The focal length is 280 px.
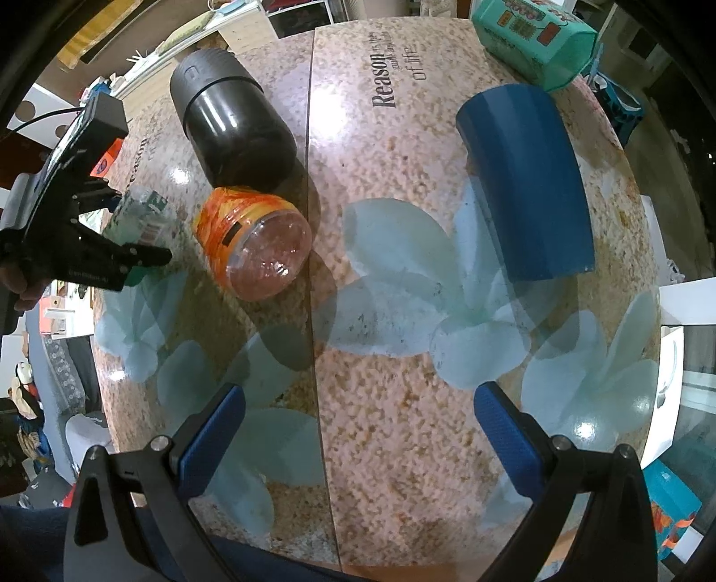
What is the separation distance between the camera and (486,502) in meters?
0.165

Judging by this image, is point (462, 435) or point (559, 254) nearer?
point (559, 254)

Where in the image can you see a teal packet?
(532, 35)

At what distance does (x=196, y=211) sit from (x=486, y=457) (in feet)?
1.061

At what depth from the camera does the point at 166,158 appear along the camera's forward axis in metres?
0.227

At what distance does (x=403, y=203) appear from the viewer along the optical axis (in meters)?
0.185

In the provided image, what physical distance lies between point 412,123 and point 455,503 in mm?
310

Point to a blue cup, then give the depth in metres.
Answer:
(523,183), 0.120 metres

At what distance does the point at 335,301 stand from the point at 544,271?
135 millimetres

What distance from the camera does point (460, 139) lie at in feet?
0.592

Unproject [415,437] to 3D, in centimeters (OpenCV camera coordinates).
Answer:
(3.9, 9.4, 17.7)

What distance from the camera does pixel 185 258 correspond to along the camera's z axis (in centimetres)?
21.1

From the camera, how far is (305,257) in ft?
0.590

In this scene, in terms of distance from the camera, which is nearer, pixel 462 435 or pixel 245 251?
pixel 245 251

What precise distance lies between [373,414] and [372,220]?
137mm

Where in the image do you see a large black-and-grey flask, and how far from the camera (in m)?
(233, 125), 0.137 m

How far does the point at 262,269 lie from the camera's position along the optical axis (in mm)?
154

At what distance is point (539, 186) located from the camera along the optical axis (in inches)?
4.55

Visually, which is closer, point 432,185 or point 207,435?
point 207,435

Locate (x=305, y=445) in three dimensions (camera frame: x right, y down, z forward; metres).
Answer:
(-0.042, 0.107, 0.188)

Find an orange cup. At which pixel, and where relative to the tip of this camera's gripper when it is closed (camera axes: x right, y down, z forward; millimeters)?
(254, 241), offset (-57, -70, 7)
